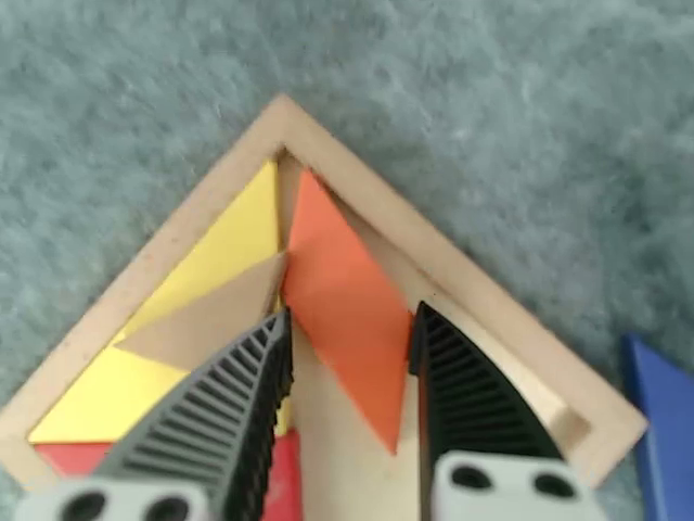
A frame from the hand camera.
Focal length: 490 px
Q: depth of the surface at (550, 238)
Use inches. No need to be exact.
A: 5 inches
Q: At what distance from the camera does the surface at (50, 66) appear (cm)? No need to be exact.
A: 14 centimeters
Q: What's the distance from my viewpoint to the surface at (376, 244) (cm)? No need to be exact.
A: 13 centimeters
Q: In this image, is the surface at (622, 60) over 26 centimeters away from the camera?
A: Nope
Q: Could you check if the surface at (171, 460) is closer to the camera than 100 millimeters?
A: Yep
